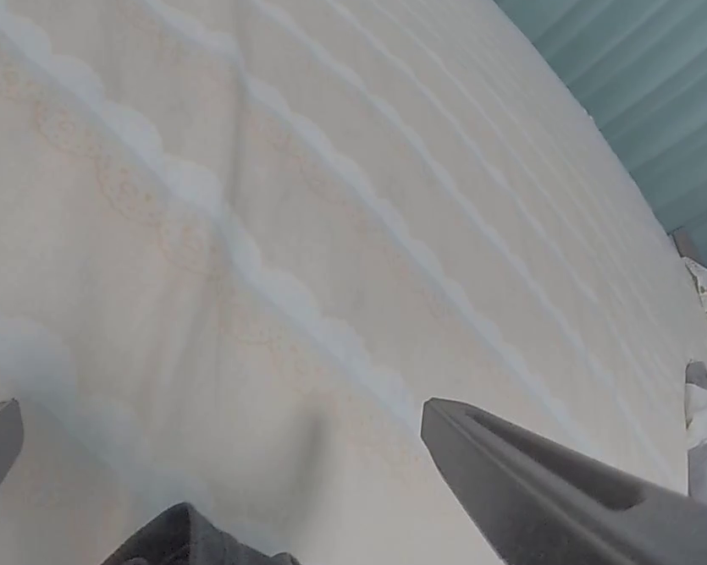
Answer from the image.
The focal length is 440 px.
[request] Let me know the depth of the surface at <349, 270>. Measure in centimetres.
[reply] about 18.5 centimetres
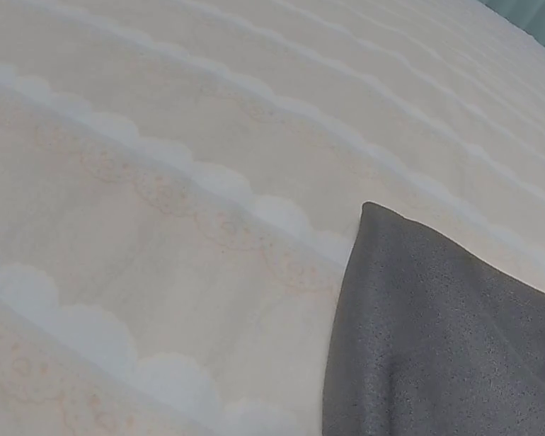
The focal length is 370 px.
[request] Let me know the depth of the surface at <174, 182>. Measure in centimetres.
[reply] about 15.1 centimetres
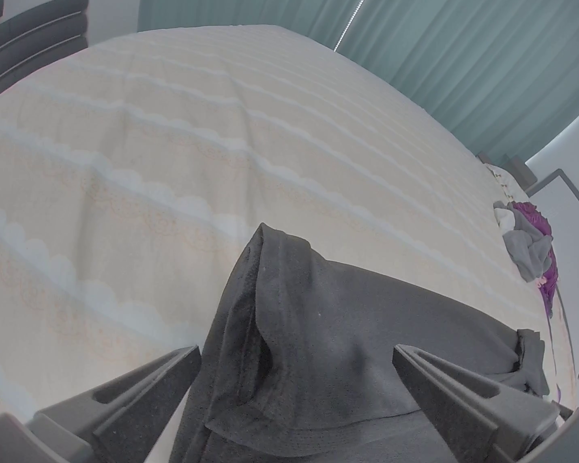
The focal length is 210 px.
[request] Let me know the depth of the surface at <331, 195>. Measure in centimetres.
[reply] about 19.9 centimetres
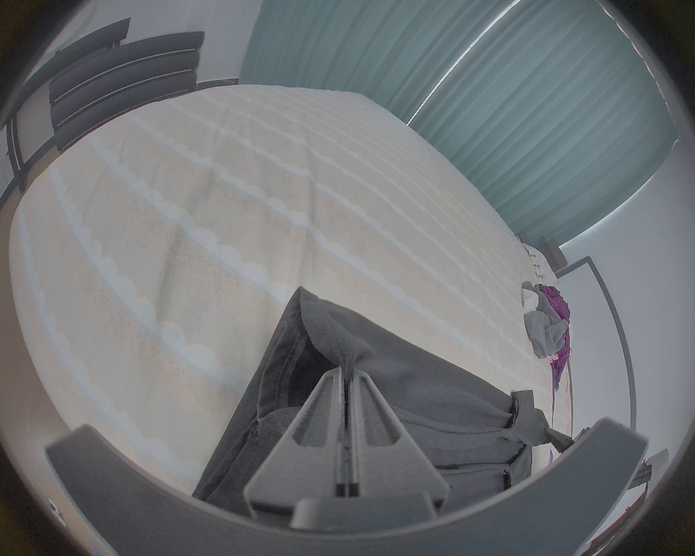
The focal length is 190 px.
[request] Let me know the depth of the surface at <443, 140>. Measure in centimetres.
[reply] about 106.0 centimetres
